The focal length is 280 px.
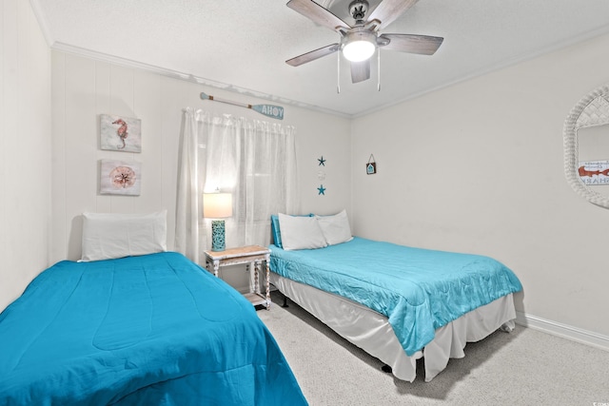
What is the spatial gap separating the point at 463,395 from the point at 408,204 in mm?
2228

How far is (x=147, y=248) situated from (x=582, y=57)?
401 centimetres

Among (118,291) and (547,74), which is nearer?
(118,291)

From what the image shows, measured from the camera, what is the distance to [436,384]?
183cm

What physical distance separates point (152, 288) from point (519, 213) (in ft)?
10.2

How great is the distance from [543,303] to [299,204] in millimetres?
2704

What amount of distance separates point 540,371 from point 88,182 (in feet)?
12.6

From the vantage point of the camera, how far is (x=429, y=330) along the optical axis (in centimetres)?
180

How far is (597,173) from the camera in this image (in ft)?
7.26

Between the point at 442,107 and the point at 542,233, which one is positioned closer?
the point at 542,233

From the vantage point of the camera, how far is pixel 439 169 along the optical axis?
10.7ft

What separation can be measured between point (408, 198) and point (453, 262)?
50.3 inches

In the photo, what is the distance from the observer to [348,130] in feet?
14.5

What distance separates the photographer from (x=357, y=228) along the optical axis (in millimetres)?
4324

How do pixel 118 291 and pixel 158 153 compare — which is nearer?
pixel 118 291

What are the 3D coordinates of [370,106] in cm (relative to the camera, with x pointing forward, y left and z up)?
(397, -93, 135)

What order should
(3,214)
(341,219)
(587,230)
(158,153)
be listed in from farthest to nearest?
(341,219) > (158,153) > (587,230) > (3,214)

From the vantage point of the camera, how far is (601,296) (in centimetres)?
222

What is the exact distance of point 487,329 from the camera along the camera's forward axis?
2.31 metres

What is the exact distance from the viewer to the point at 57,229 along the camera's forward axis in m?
2.41

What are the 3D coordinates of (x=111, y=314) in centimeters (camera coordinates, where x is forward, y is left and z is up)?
(129, 88, -51)

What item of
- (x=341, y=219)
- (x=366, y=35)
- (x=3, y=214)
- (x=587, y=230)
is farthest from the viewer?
(x=341, y=219)

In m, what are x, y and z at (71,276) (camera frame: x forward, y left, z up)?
(1.89, 1.56, -0.49)
